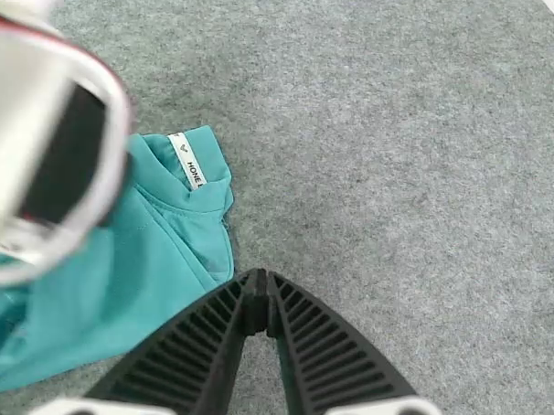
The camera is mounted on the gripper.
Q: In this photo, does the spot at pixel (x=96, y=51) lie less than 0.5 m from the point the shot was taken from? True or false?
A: true
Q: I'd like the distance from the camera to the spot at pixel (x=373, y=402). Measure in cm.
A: 7.8 cm
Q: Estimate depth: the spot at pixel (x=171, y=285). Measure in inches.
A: 8.4 in
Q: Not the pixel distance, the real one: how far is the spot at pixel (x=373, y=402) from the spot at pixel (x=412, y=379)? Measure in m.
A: 0.189 m
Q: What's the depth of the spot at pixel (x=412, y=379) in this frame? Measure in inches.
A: 9.6 in
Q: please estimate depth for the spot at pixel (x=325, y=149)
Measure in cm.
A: 30.7 cm
